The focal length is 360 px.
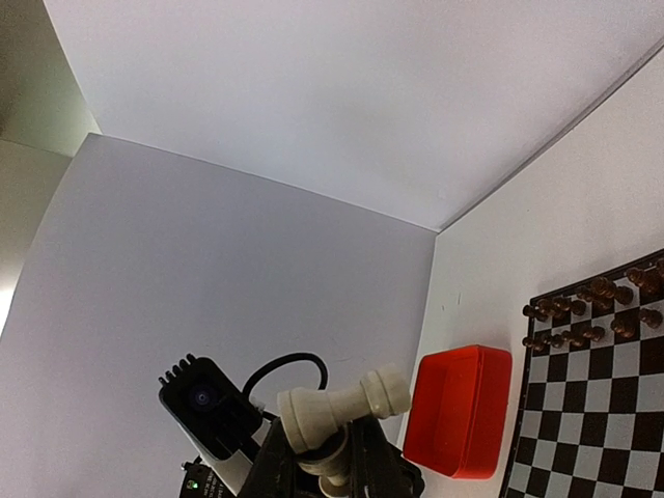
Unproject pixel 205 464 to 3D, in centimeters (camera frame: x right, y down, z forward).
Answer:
(-8.7, 15.8, 22.1)

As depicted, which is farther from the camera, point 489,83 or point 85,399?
point 85,399

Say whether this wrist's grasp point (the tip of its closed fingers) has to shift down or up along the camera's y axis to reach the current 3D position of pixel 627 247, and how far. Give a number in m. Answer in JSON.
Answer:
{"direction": "up", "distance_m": 0.054}

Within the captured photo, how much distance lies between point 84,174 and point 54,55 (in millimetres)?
359

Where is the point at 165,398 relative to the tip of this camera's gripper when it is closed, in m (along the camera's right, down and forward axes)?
(-0.079, 0.023, 0.063)

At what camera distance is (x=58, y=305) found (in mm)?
656

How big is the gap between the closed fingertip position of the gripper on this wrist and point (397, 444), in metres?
0.702

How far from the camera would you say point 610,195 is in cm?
31.5

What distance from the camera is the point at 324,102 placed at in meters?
0.565

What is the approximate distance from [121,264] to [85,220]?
15.9cm

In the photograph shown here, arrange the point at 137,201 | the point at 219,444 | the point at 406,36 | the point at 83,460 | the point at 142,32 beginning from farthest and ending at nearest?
1. the point at 137,201
2. the point at 83,460
3. the point at 142,32
4. the point at 406,36
5. the point at 219,444

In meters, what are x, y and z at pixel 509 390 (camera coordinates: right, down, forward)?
(0.246, 0.187, 0.406)

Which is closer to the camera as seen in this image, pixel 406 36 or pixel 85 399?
pixel 406 36

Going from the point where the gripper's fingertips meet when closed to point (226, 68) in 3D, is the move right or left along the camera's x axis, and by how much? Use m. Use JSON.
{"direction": "left", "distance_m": 0.164}

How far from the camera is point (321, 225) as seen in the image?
830 millimetres

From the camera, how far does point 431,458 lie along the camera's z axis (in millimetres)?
498

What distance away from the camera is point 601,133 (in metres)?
0.344

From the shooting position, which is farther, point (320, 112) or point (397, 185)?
point (397, 185)

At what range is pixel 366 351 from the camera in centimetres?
75.5

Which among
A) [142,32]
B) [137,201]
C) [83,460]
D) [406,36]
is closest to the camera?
[406,36]

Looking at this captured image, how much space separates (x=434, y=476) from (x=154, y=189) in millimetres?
845

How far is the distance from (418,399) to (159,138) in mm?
805

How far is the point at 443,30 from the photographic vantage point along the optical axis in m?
0.379

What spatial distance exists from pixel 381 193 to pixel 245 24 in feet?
1.533

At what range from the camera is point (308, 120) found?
0.618 meters

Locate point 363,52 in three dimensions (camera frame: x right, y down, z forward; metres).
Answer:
(0.055, -0.277, 0.448)

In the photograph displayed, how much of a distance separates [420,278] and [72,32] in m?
0.931
